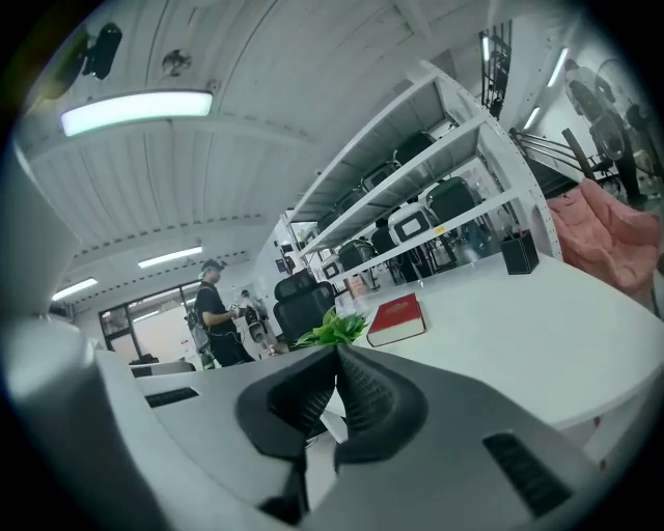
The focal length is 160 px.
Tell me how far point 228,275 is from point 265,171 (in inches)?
132.80

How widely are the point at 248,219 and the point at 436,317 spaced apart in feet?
11.74

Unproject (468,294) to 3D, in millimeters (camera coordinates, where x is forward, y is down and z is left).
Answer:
(462, 102, -478)

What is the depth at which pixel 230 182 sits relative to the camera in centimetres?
193.9

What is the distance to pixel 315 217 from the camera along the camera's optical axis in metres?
2.08

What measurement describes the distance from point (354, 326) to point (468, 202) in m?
1.03

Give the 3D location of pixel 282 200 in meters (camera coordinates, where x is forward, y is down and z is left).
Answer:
(3.048, -1.358, 1.101)

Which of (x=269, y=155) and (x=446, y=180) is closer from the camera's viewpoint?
(x=446, y=180)

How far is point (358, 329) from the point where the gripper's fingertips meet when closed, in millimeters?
275

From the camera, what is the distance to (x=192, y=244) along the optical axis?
2.77 m

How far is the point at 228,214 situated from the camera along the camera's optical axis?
2.59m

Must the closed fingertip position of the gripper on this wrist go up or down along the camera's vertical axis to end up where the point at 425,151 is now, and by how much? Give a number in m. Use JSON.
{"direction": "up", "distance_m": 0.727}

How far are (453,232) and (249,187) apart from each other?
5915 millimetres

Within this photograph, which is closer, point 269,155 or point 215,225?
point 269,155

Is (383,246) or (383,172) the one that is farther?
(383,246)

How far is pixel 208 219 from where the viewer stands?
238.3cm

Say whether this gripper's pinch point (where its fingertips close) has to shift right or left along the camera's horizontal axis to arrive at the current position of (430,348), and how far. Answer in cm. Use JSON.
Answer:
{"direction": "right", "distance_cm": 23.3}

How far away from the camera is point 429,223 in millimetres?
982

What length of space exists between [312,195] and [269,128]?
1016 mm

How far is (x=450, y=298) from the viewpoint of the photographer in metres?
0.52

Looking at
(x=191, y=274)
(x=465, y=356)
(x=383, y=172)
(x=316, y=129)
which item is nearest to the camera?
(x=465, y=356)

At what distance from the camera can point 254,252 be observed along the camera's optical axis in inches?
192.04

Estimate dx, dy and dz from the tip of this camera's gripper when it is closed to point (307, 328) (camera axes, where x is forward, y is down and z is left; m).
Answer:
(1.002, 0.411, 0.199)

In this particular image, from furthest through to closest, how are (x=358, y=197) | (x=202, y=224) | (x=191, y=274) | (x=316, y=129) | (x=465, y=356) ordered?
(x=191, y=274)
(x=202, y=224)
(x=316, y=129)
(x=358, y=197)
(x=465, y=356)

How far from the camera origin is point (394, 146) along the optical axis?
1214 millimetres

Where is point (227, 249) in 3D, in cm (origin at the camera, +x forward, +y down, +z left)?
(388.6, -45.6, 301.7)

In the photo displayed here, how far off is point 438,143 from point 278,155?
2.09 metres
